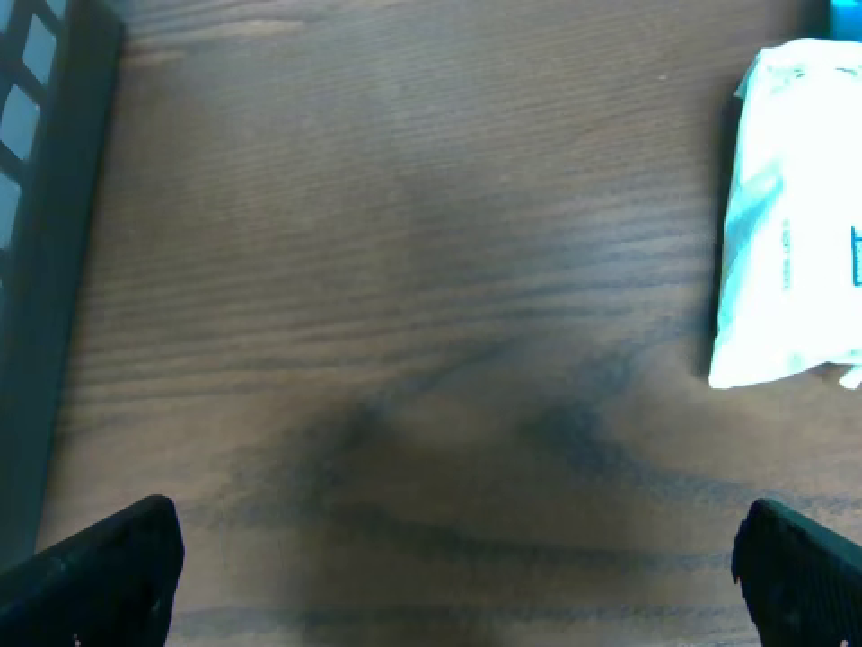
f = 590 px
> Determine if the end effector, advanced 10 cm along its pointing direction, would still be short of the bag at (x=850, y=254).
No
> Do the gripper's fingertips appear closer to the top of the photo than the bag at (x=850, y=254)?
No.
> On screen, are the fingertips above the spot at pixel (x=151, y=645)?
Yes.
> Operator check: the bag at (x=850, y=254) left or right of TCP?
Right, that's it.
